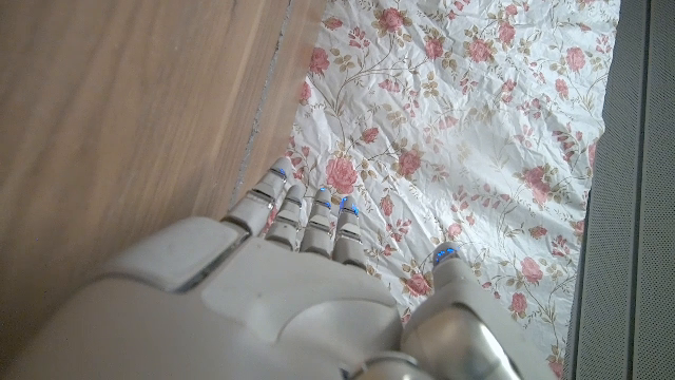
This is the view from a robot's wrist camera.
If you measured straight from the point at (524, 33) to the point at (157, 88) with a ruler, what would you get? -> 860 millimeters
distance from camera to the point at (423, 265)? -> 570 millimeters
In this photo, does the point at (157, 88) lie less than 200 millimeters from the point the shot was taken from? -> yes
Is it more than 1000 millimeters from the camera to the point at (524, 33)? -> no
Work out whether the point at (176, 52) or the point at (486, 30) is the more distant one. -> the point at (486, 30)
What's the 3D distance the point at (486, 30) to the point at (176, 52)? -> 749 millimeters
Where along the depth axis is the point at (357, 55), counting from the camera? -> 583 millimeters
